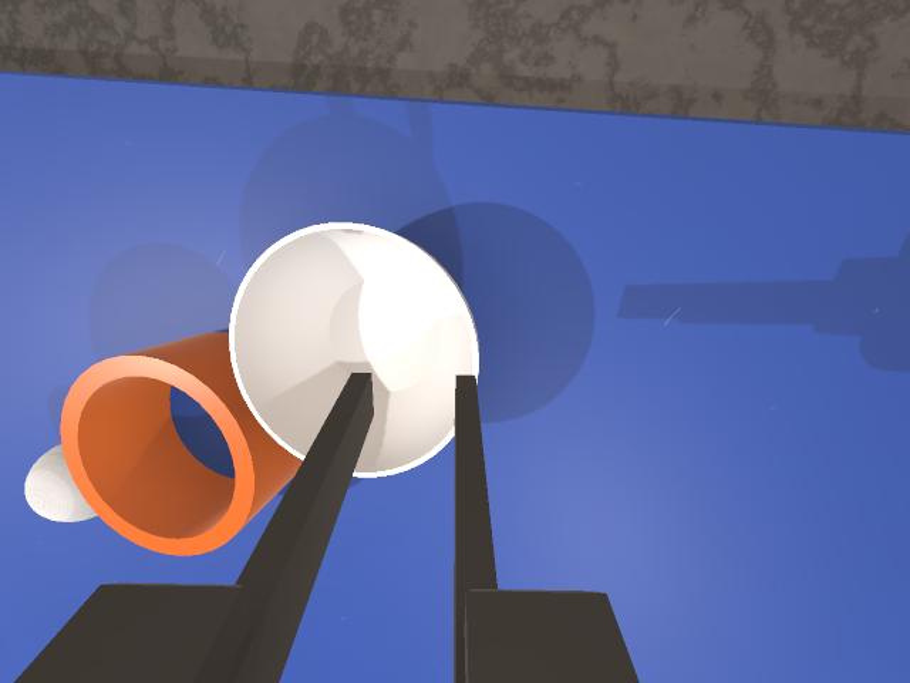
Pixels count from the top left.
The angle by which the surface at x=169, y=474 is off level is 90°.
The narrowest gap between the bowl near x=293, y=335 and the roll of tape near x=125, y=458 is 0.3 in.
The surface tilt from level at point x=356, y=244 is 65°.
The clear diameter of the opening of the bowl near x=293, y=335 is 3.6 in.
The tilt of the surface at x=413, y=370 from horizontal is 0°.
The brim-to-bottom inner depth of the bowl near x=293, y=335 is 1.6 in.
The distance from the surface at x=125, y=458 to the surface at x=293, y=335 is 4.3 in.
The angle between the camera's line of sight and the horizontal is 74°.
